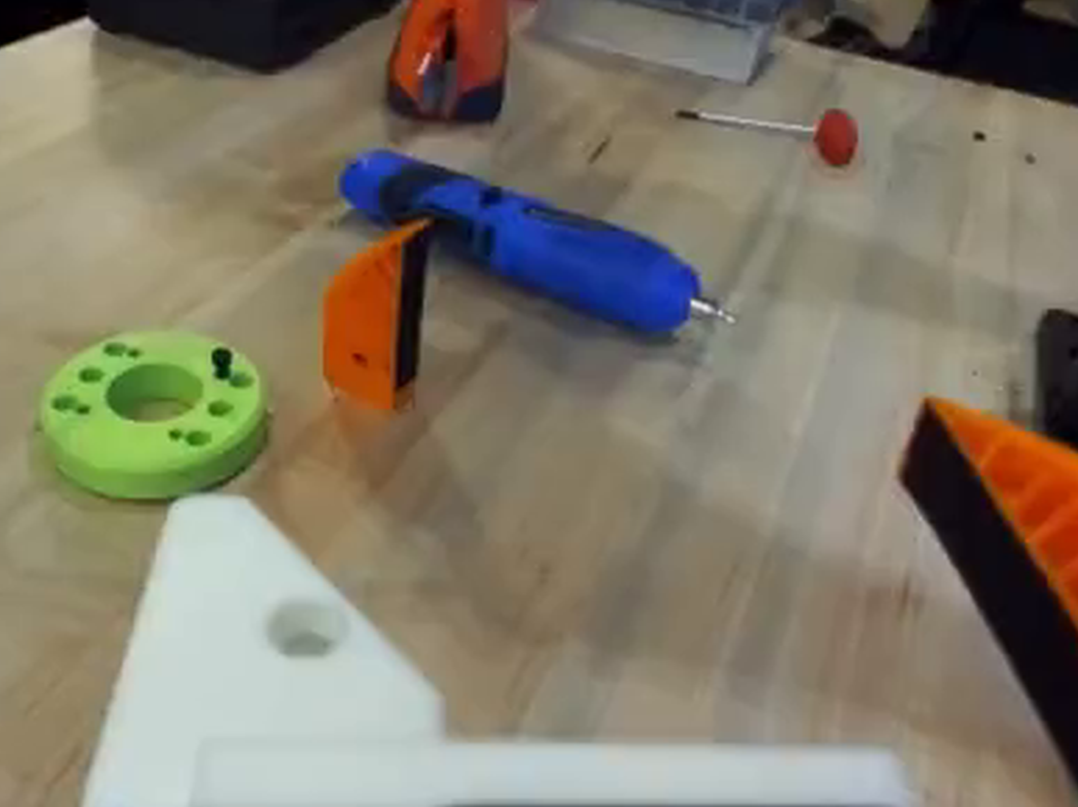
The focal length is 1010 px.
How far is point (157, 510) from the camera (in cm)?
38.6
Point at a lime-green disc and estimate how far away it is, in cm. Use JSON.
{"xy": [151, 407], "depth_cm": 42.9}
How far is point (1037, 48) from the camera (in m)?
1.41
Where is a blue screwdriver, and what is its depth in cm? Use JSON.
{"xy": [603, 268], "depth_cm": 49.2}
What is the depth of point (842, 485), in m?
0.43
